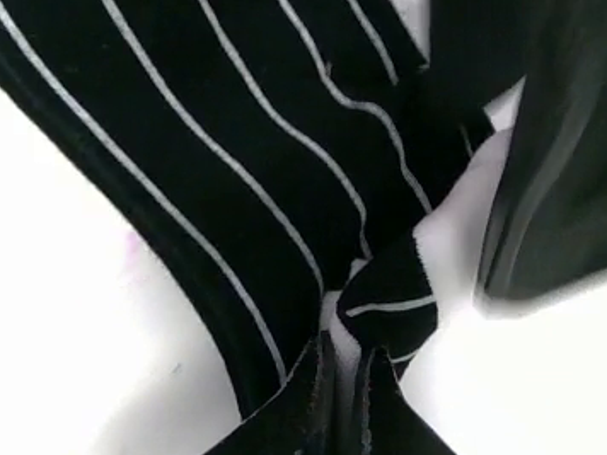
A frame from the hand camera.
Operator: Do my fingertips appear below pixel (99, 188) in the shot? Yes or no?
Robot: Yes
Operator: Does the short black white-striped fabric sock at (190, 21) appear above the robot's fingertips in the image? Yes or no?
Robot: Yes
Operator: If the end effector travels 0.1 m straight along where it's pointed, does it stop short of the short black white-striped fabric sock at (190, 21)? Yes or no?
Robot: No
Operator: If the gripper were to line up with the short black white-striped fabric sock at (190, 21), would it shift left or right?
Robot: Left!
